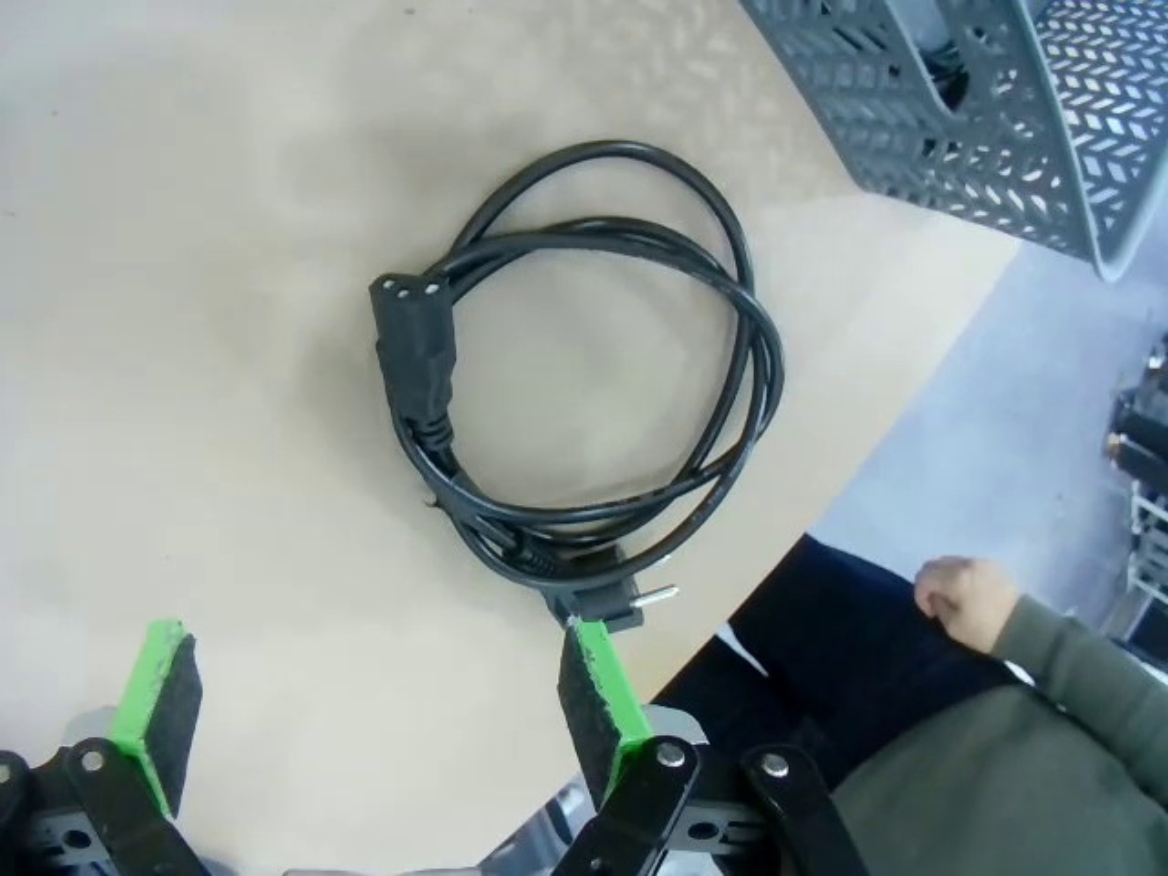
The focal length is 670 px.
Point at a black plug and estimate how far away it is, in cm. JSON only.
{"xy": [411, 305], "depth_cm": 17.7}
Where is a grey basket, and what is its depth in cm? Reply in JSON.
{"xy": [1035, 145], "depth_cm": 15.3}
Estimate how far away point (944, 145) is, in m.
0.193
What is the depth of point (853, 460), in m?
0.337
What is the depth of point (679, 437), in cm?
28.2
